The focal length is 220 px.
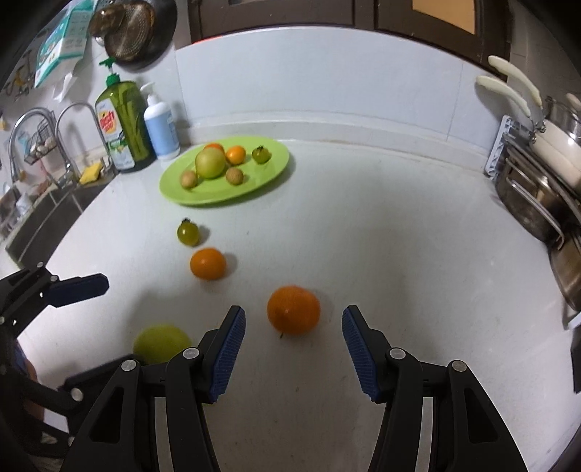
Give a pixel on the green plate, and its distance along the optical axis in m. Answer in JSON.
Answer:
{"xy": [254, 187], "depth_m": 0.279}

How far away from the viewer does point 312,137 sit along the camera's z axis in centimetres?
41.5

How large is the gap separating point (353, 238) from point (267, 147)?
0.781 ft

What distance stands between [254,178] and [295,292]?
0.214 metres

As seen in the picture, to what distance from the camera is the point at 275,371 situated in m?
0.154

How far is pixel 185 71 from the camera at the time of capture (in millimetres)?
324

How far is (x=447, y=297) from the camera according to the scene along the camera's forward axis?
18.6 cm

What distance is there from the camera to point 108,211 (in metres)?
0.308

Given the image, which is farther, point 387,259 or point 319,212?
point 319,212

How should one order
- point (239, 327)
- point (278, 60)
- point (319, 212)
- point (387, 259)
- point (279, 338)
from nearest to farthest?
point (239, 327) < point (279, 338) < point (387, 259) < point (319, 212) < point (278, 60)

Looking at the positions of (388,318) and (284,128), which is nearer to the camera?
(388,318)

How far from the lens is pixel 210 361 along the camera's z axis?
0.249 feet

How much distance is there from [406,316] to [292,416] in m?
0.129

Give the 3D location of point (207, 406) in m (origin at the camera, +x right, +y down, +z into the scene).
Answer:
(-0.066, 0.122, 0.132)

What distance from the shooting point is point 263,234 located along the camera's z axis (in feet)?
0.818

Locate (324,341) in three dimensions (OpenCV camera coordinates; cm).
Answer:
(2.5, 7.5, 16.9)

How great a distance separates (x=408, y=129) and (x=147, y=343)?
0.514 meters

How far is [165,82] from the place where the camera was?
0.339m
